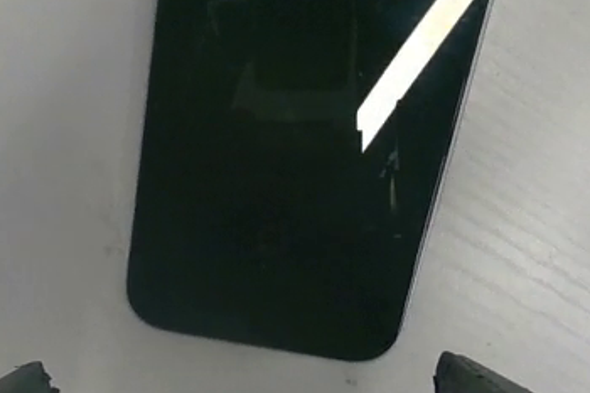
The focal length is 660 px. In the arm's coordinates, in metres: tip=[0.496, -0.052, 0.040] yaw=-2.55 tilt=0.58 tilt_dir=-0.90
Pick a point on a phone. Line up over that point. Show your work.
Phone: at (322, 5)
Where the gripper would land: (251, 333)
Error right in the picture ≈ 0.016 m
Error up in the picture ≈ 0.078 m
Picture right, in the arm's axes = (cos(yaw), sin(yaw)) = (cos(-2.55), sin(-2.55)) = (-0.830, -0.558)
Picture up, in the arm's axes = (-sin(yaw), cos(yaw)) = (0.558, -0.830)
Move = error right × picture right + error up × picture up = 0.016 × (-0.830, -0.558) + 0.078 × (0.558, -0.830) = (0.030, -0.074) m
Target = tip + move = (0.496, -0.052) + (0.030, -0.074) = (0.526, -0.126) m
Distance to move = √(0.030² + (-0.074)²) = 0.080 m
Lined up to begin with (within 0.02 m)? 0.080 ≥ 0.02, so no
